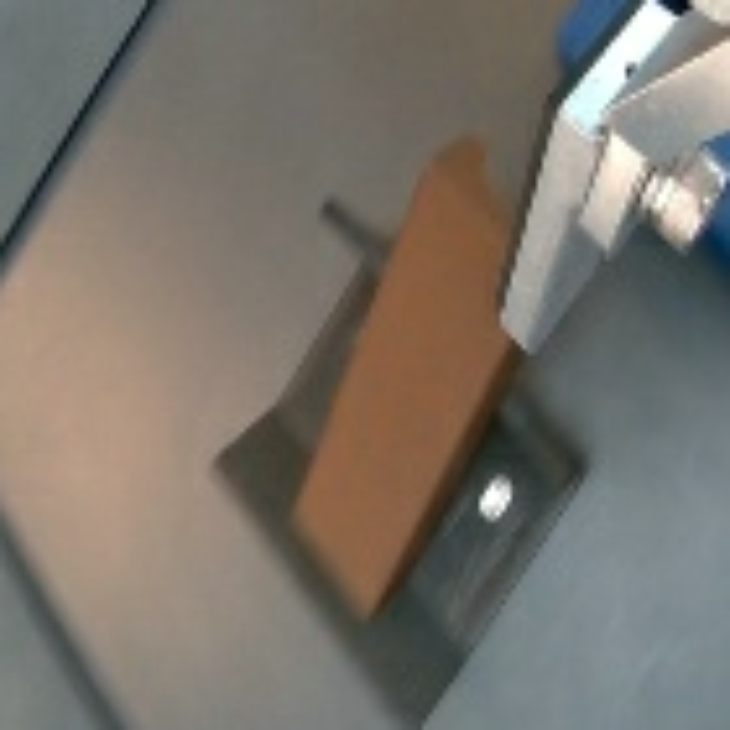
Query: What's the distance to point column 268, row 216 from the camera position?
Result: 40 cm.
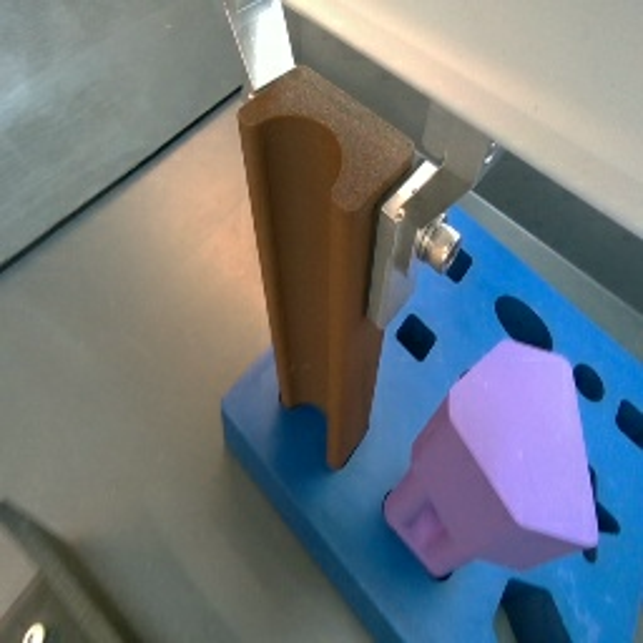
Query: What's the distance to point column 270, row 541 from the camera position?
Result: 25 cm.
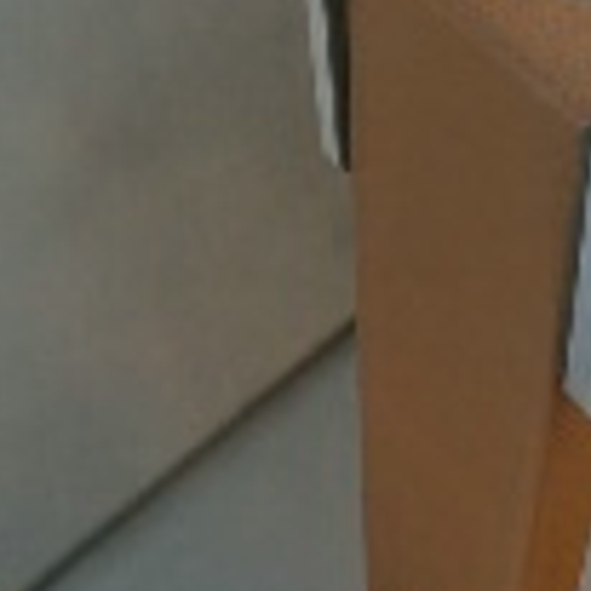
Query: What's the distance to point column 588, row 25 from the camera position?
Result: 12 cm.
